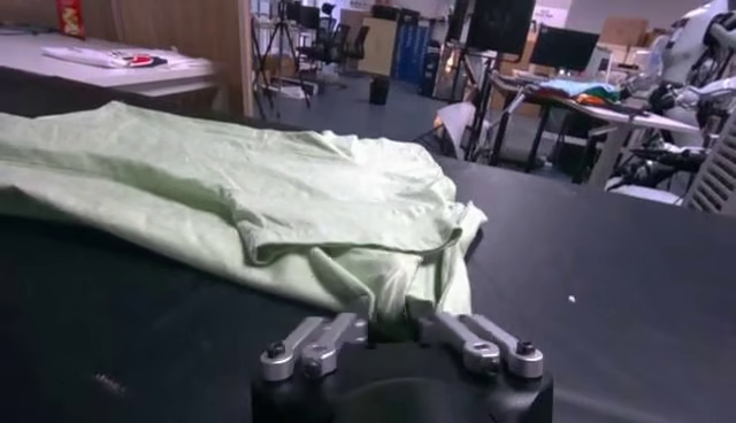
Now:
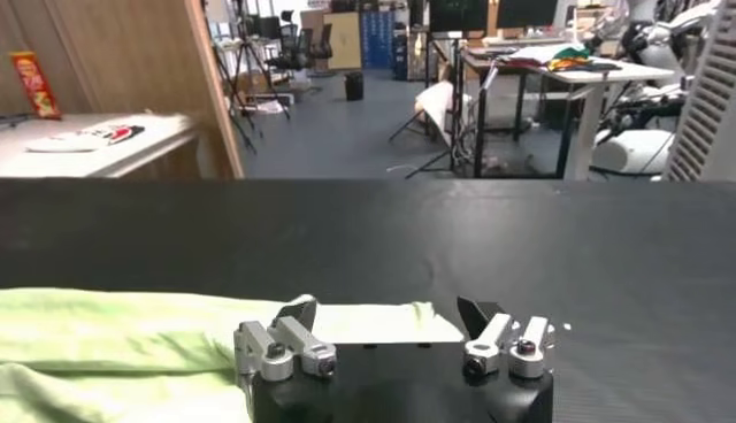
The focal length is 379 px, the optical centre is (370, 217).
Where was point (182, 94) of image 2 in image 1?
[210, 46]
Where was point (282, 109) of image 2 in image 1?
[304, 96]
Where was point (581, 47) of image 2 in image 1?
[611, 89]
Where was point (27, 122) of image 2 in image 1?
[49, 34]
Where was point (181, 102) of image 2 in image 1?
[207, 52]
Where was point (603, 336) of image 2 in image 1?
[607, 315]
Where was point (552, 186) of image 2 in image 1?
[569, 188]
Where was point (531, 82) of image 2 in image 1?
[552, 123]
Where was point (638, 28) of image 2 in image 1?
[669, 87]
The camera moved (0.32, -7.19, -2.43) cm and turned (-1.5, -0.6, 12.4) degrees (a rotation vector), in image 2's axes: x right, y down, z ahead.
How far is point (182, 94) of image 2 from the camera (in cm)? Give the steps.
Same point in image 1: (210, 46)
Lens distortion: small
Corrected for the turn = (210, 46) rotated by (1.5, 0.6, -12.4) degrees = (179, 73)
Parallax in y = 73 - 94 = -21 px
Pixels from centre = 73 - 217 = -144 px
Depth = (focal length * move down - pixels from centre * move ahead) / parallax = (379 * (-7.19) - (-144) * (-2.43)) / (-21) = (-2725.01 - 349.92) / (-21) = -3074.93 / (-21) = 146.4 cm
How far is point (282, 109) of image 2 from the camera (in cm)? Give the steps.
Same point in image 1: (304, 96)
Lens distortion: small
Corrected for the turn = (304, 96) rotated by (1.5, 0.6, -12.4) degrees = (282, 102)
Parallax in y = 102 - 109 = -7 px, too small to triangulate
Depth by eye ≈ 470.1 cm
